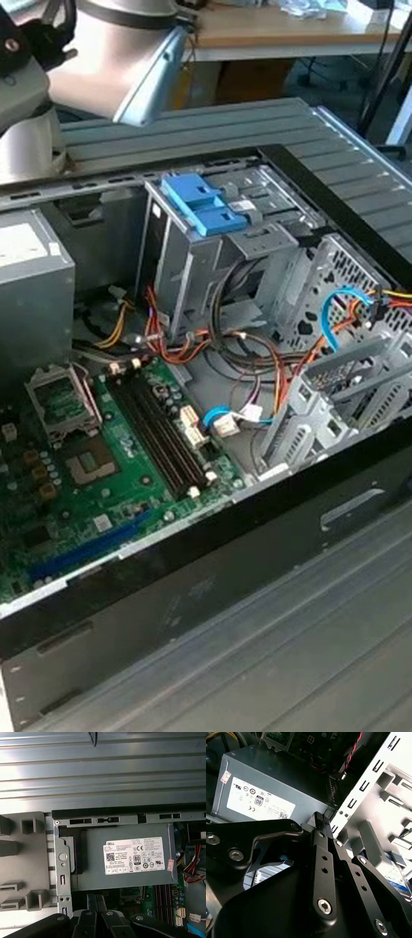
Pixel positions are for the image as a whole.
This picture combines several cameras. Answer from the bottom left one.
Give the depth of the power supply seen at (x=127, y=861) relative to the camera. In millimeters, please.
~217 mm

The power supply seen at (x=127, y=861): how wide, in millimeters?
~78 mm

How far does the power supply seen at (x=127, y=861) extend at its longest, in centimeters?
~12.0 cm

